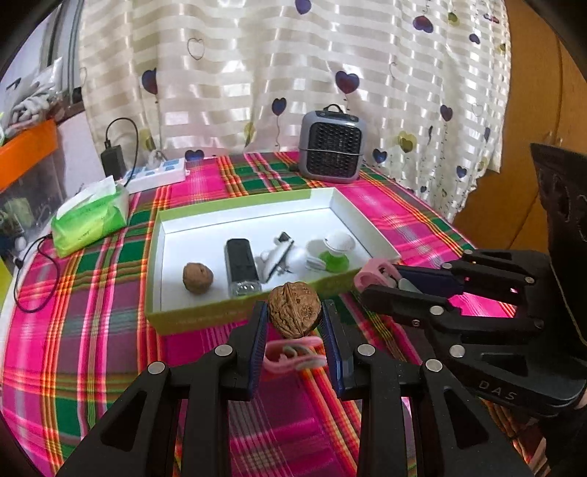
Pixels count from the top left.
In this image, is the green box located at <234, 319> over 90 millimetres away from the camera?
yep

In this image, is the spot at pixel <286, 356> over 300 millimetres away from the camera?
nope

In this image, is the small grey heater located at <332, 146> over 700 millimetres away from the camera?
nope

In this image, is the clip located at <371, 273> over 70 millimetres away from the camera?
yep

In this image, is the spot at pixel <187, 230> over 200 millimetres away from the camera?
yep

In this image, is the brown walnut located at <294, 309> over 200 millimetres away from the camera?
nope

